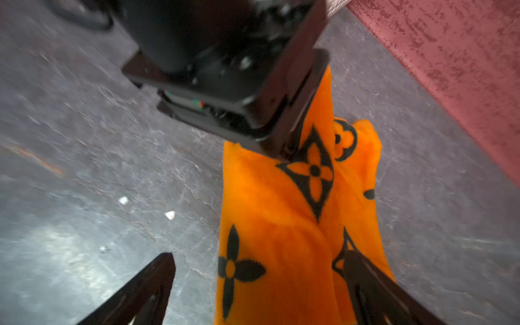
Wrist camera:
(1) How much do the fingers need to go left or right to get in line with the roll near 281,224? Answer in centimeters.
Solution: 1.7cm to the right
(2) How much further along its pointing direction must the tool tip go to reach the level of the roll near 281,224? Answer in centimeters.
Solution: approx. 3.8cm
